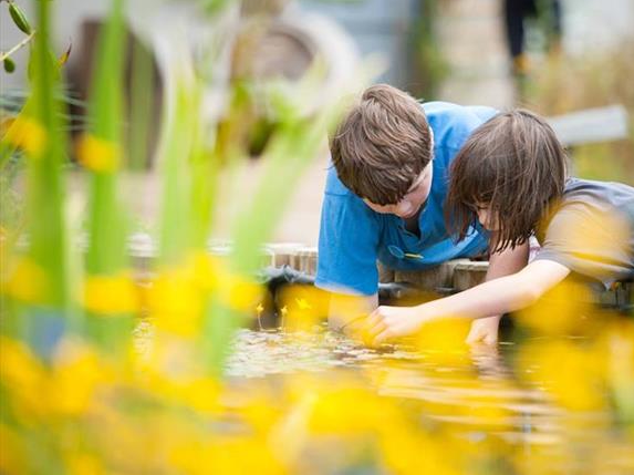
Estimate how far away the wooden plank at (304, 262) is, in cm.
1042.9
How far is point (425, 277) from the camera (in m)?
10.09
